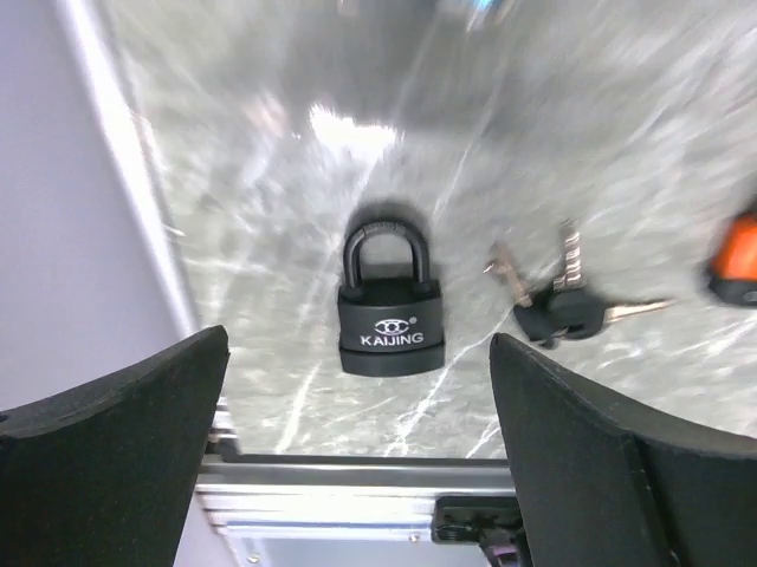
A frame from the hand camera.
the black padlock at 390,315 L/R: right
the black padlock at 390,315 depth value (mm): 230
